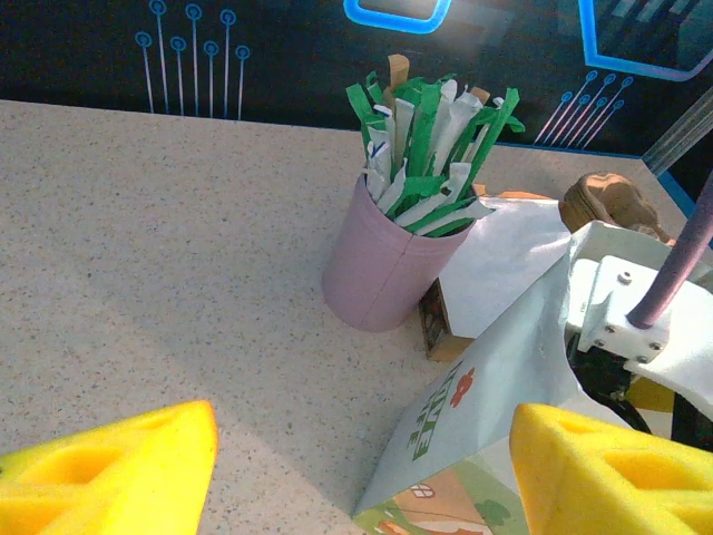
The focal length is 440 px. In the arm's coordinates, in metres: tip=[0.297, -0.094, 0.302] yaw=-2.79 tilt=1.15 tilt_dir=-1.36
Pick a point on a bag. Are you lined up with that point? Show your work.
Bag: at (490, 379)
Spot straight below the gripper: below the image
Gap right in the image ≈ 0.090 m
Gap up in the image ≈ 0.056 m
Image right, in the arm's axes = (cos(yaw), sin(yaw)) = (cos(-2.79), sin(-2.79)) = (-0.939, -0.344)
Image up, in the arm's axes = (-sin(yaw), cos(yaw)) = (0.344, -0.939)
Move = gap right × image right + gap up × image up = 0.090 × (-0.939, -0.344) + 0.056 × (0.344, -0.939) = (-0.065, -0.084) m
Goal = tip + move = (0.297, -0.094) + (-0.065, -0.084) = (0.232, -0.178) m
Length of the move = √((-0.065)² + (-0.084)²) = 0.106 m
Lined up (within 0.02 m)? 0.106 ≥ 0.02, so no
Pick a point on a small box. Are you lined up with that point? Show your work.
Small box: at (441, 323)
Spot straight below the gripper: below the image
Gap right in the image ≈ 0.150 m
Gap up in the image ≈ 0.185 m
Image right, in the arm's axes = (cos(yaw), sin(yaw)) = (cos(-2.79), sin(-2.79)) = (-0.939, -0.344)
Image up, in the arm's axes = (-sin(yaw), cos(yaw)) = (0.344, -0.939)
Move = gap right × image right + gap up × image up = 0.150 × (-0.939, -0.344) + 0.185 × (0.344, -0.939) = (-0.077, -0.225) m
Goal = tip + move = (0.297, -0.094) + (-0.077, -0.225) = (0.220, -0.319) m
Length of the move = √((-0.077)² + (-0.225)²) = 0.238 m
Lined up (within 0.02 m)? 0.238 ≥ 0.02, so no
